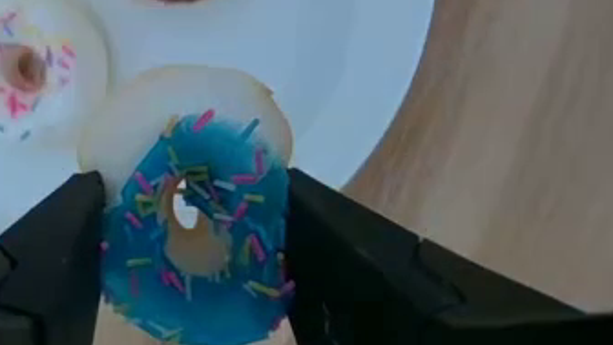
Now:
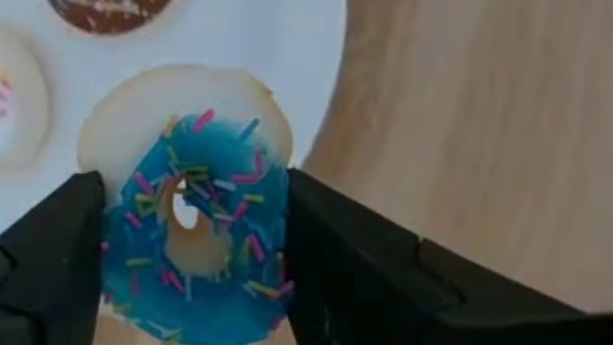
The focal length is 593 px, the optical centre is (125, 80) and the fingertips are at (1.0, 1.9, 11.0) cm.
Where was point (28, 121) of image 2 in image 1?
[88, 90]
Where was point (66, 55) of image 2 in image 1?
[132, 22]
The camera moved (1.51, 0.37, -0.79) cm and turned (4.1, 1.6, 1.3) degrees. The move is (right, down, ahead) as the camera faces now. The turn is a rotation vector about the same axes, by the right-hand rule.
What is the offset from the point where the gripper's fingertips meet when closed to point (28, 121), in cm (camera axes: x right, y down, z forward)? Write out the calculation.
In image 1: (88, 90)
Lens distortion: small
Corrected for the turn = (88, 90) rotated by (-4.1, -1.6, -1.3) degrees = (72, 134)
Shift in x = 72 − 28 = 44 px
Pixels from centre = 72 − 125 = -53 px
Depth = (focal length × move right − pixels from centre × move ahead) / shift = (593 × 1.51 − (-53) × (-0.79)) / 44 = (895.43 − 41.87) / 44 = 853.56 / 44 = 19.4 cm
Right of the camera = (x − centre x) × depth / focal length = (28 − 125) × 19.4 / 593 = -3.2 cm
Down from the camera = (y − centre y) × depth / focal length = (121 − 80) × 19.4 / 593 = 1.3 cm
From the fingertips = (right, down, depth) − fingertips = (-3.2, 1.3, 19.4) − (1.0, 1.9, 11.0) = (-4.2, -0.6, 8.4) cm
Between the fingers? no
